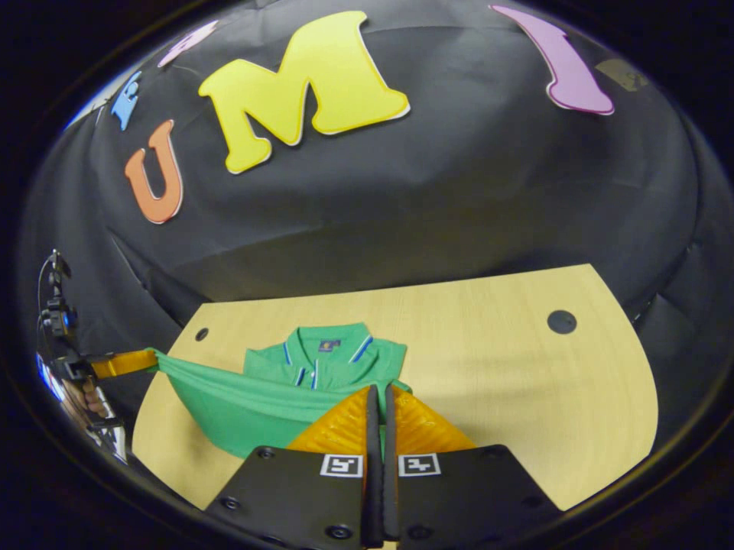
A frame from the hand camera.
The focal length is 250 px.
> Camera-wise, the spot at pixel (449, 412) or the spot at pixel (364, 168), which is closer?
the spot at pixel (449, 412)
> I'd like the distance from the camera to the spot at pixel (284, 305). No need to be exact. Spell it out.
twenty-three inches
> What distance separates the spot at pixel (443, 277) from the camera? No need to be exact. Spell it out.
eighteen inches
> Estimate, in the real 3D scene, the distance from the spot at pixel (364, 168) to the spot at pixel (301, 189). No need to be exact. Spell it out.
five inches
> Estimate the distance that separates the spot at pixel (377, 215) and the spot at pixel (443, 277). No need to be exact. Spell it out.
eight inches
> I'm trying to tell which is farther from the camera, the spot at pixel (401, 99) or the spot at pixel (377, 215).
the spot at pixel (377, 215)
